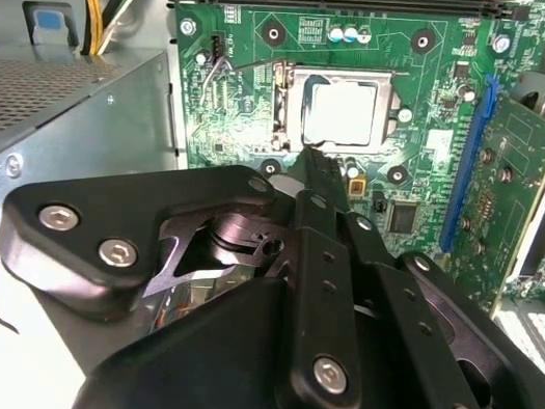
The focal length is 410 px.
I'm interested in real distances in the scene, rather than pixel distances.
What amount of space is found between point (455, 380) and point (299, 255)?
3.9 centimetres

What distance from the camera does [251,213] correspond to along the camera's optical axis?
113mm

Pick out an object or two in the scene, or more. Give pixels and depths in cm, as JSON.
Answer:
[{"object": "graphics card", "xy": [515, 183], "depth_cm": 17.8}, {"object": "cpu", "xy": [339, 111], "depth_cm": 21.9}, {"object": "grey metal box", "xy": [49, 109], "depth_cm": 13.2}]

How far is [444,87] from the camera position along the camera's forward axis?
21.3 cm

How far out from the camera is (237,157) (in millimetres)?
243

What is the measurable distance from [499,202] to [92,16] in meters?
0.207

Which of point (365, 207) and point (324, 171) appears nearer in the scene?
point (324, 171)

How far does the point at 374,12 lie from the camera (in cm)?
19.8

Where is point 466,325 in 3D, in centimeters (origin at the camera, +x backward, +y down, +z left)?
(-10.1, 3.0, -4.9)

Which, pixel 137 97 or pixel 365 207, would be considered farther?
pixel 365 207

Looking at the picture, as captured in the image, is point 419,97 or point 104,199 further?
point 419,97

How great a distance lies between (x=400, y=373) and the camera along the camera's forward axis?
76mm

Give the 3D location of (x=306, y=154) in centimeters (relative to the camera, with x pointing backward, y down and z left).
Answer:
(-16.0, -2.0, -1.3)

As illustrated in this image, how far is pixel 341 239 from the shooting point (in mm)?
122

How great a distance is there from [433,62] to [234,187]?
0.152 metres

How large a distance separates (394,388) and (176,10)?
198 millimetres

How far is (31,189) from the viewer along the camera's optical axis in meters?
0.077

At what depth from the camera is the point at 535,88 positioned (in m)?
0.173
